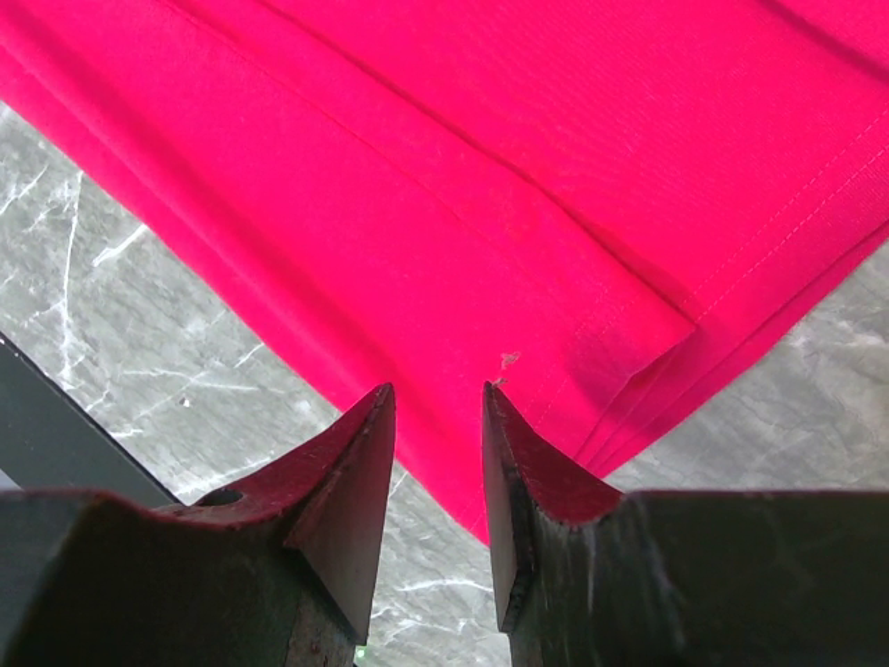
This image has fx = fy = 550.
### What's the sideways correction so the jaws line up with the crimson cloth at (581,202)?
Right 45 millimeters

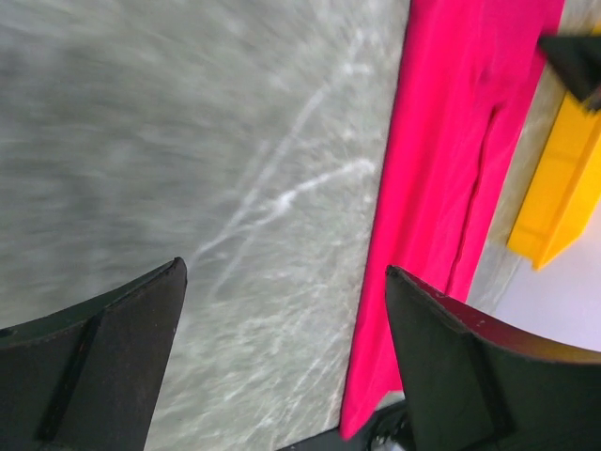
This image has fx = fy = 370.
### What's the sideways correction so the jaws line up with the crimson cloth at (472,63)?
Right 154 millimeters

